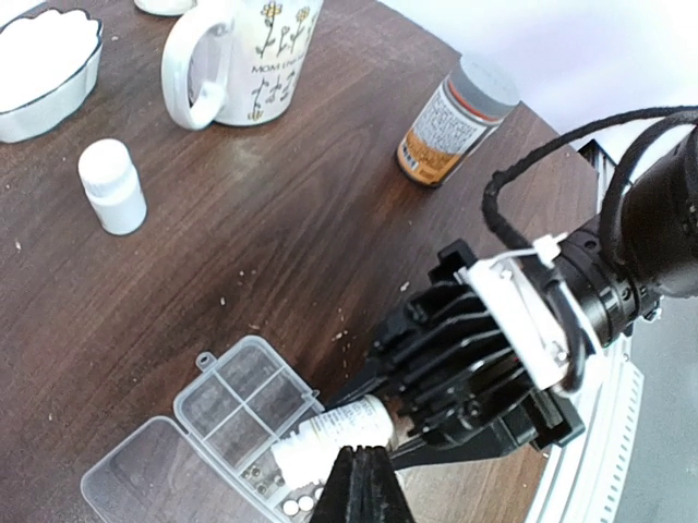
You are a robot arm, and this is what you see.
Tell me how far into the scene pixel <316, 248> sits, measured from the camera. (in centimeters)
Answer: 24.7 cm.
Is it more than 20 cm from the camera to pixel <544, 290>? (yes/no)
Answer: No.
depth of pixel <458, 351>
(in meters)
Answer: 0.077 m.
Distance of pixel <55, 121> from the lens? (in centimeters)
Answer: 19.7 cm.
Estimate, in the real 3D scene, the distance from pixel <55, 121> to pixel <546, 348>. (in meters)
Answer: 0.329 m.
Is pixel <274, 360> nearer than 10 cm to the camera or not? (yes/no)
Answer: No.
